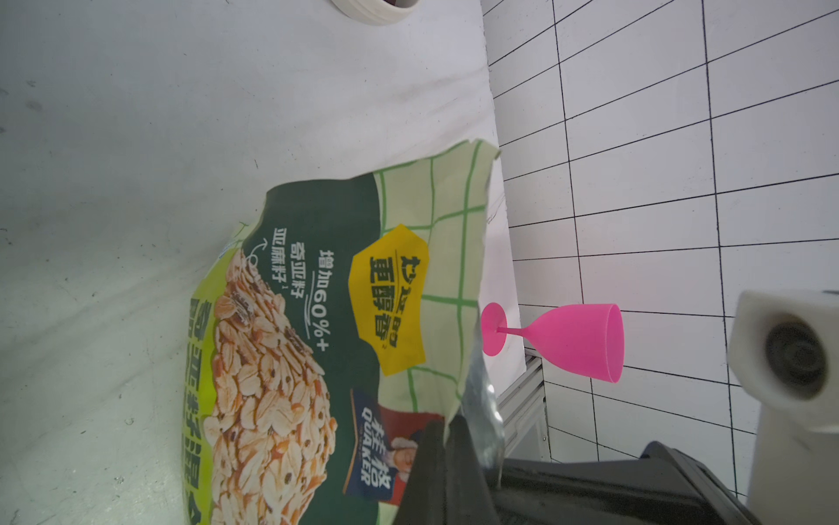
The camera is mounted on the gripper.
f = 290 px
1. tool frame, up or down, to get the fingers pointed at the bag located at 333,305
up
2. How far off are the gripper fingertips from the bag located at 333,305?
5.4cm
